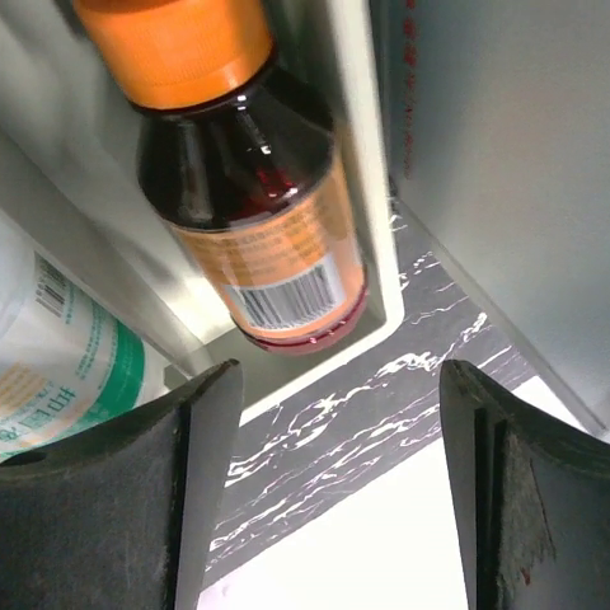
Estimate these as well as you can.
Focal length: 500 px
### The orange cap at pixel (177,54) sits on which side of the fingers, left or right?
For the orange cap at pixel (177,54), it's left.

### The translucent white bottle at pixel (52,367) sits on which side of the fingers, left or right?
For the translucent white bottle at pixel (52,367), it's left.

